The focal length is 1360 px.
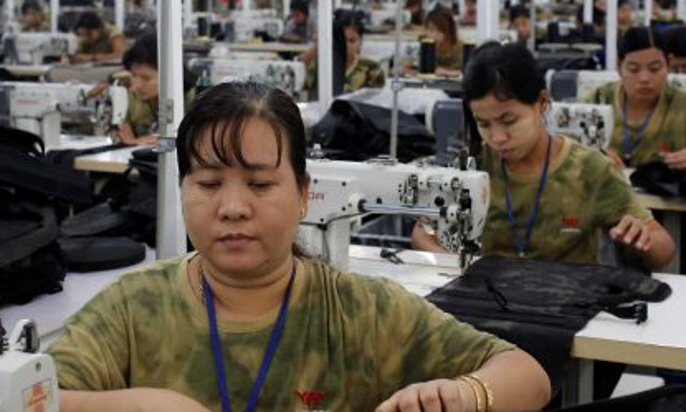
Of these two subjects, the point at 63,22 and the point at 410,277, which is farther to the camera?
the point at 63,22

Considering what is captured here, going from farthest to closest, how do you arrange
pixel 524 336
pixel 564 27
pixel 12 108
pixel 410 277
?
pixel 564 27
pixel 12 108
pixel 410 277
pixel 524 336

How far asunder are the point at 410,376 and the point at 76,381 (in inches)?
19.8

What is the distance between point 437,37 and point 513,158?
5.73 meters

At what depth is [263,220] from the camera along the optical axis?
1905mm

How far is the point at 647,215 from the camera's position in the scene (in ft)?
11.6

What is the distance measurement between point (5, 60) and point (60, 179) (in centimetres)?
851

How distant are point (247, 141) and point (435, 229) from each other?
168cm

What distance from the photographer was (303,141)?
2.01 m

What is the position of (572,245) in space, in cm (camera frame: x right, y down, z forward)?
(60, 10, 361)

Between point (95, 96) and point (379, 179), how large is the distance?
2.72 metres

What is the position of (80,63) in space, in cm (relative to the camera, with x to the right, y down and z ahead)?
(-202, -109, 1034)

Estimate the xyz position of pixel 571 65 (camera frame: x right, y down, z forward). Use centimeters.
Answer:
(128, -79, 769)

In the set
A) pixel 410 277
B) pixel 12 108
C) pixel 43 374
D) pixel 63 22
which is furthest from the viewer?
pixel 63 22

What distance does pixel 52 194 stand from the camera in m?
3.12

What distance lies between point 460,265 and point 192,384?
5.09 ft

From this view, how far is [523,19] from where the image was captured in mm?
12355

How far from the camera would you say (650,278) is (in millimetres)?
3310

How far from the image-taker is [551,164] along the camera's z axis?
3567mm

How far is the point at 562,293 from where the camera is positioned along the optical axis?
3.14 meters

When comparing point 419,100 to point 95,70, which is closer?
point 419,100

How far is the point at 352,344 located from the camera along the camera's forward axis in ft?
6.67

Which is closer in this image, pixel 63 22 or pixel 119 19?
pixel 119 19
